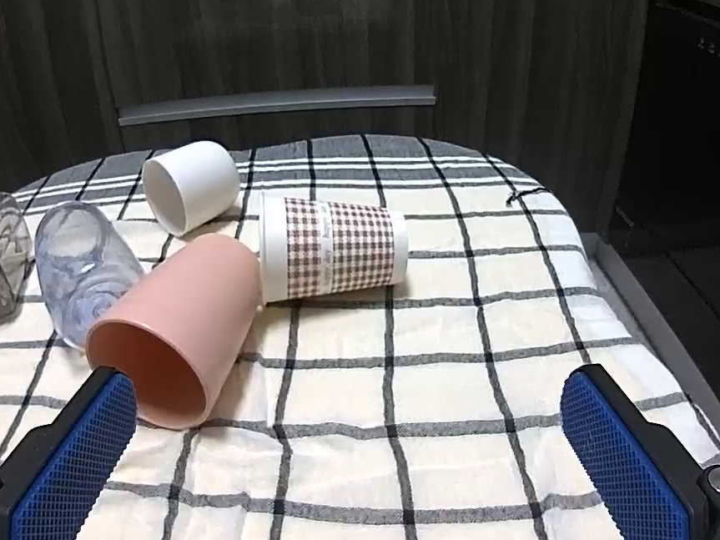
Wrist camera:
Question: Please say whether the pink cup at column 173, row 326 appears left or right of the plaid paper cup at column 335, row 247 in the photo. Return JSON.
Answer: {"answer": "left"}

Question: Reply with right or left: which side of the white cup at column 191, row 184 is the plaid paper cup at column 335, row 247 on in the image? Return JSON.
Answer: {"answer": "right"}

Question: For the white cup at column 191, row 184 to reach the pink cup at column 173, row 326, which vertical direction in the image does it need to move? Return JSON.
Answer: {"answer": "down"}

Question: Does the plaid paper cup at column 335, row 247 measure less than 90 mm in width? Return JSON.
Answer: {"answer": true}

Question: If the robot picked up the pink cup at column 173, row 326 and set it down at the white cup at column 191, row 184, would the object move farther from the camera or closer to the camera? Return JSON.
Answer: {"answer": "farther"}

